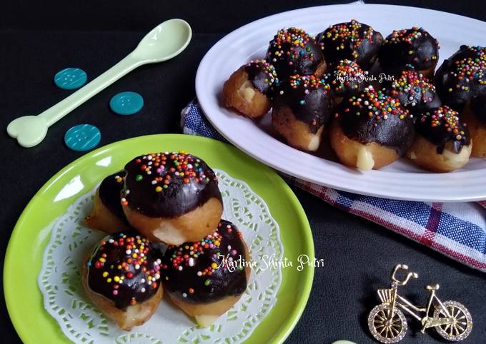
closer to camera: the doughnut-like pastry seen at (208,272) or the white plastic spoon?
doughnut-like pastry
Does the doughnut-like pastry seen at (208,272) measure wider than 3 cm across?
yes
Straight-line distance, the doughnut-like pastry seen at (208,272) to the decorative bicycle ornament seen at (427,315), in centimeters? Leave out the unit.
11.3
